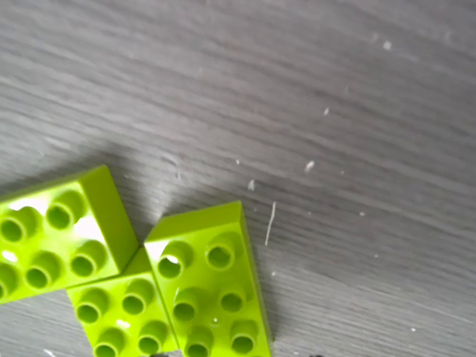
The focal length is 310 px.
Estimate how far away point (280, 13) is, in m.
0.092
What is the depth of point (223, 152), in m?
0.106
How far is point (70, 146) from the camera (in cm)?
10.7
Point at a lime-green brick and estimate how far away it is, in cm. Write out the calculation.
Position in the image: (51, 238)
Opposite edges: (6, 196), (37, 294)
Size in the image = √((37 − 6)² + (294 − 196)²) = 103 px
Actual size ≈ 3.0 cm
Distance from the camera = focal length × actual size ÷ size in the image = 310 × 3.0 ÷ 103 = 9.0 cm
